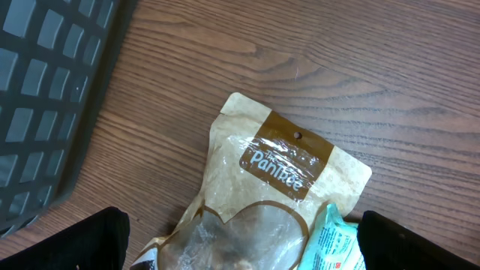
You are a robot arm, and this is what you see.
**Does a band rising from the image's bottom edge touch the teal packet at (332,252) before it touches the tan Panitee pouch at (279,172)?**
yes

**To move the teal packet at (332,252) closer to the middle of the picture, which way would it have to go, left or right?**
left

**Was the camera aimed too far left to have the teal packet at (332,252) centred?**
yes

